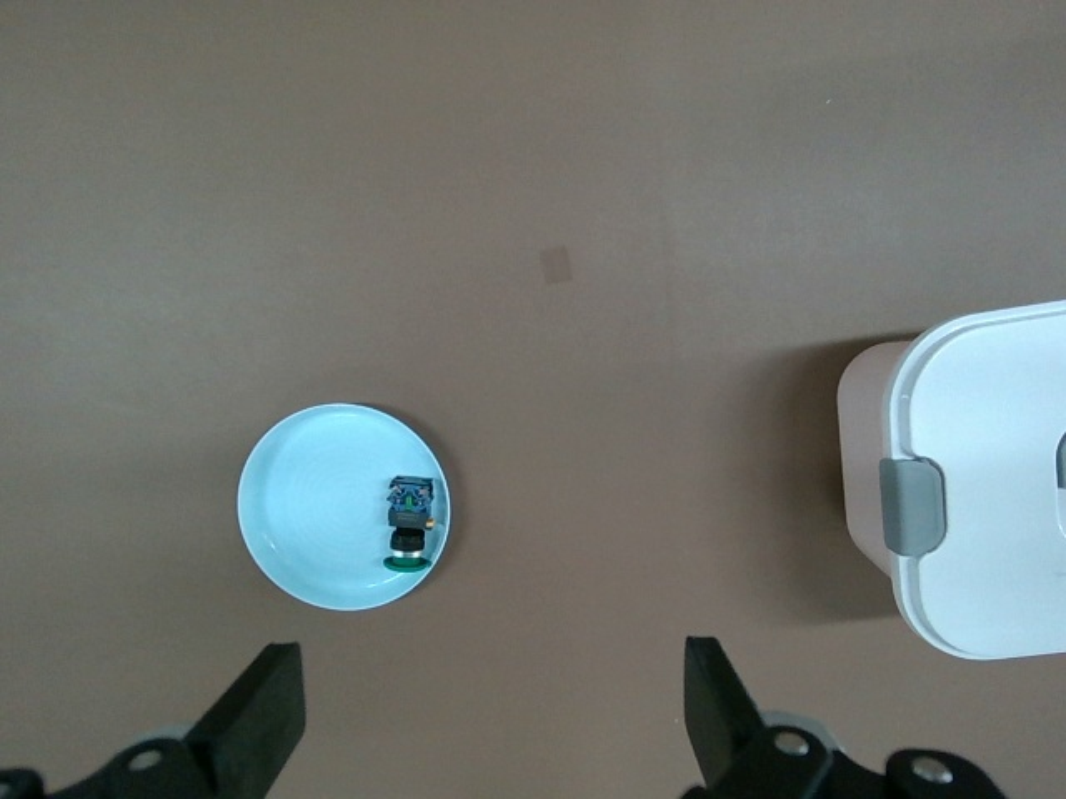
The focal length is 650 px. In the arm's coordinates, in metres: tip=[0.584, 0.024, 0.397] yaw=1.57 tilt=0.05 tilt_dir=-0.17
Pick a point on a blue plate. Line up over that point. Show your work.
Blue plate: pixel (312, 506)
Going straight down, the gripper lands at: (530, 417)
Error right in the picture ~ -0.195 m
Error up in the picture ~ -0.076 m
Picture right, in the arm's axes = (cos(yaw), sin(yaw)) = (cos(1.57), sin(1.57)) = (0.001, 1.000)
Picture up, in the arm's axes = (-sin(yaw), cos(yaw)) = (-1.000, 0.001)
Move = error right * picture right + error up * picture up = -0.195 * (0.001, 1.000) + (-0.076) * (-1.000, 0.001) = (0.076, -0.195) m
Goal = tip + move = (0.584, 0.024) + (0.076, -0.195) = (0.660, -0.171) m
Distance to move = sqrt(0.076**2 + (-0.195)**2) = 0.209 m
Lined up before moving (within 0.02 m)? 0.209 >= 0.02, so no
